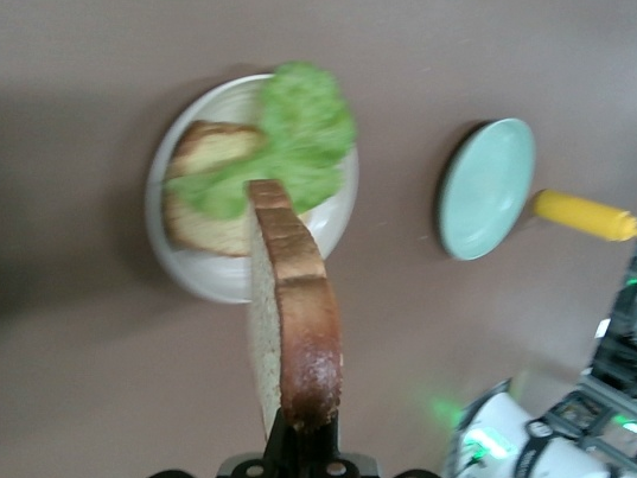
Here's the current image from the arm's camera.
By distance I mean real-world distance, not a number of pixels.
- point [256, 350] to point [470, 276] straight line: 60.0cm
- point [470, 276] distance from viewpoint: 73.8cm
- depth at point [273, 221]: 17.7cm
- point [208, 276] depth: 41.3cm
- depth order point [354, 138] vs point [14, 112] - farther: point [354, 138]
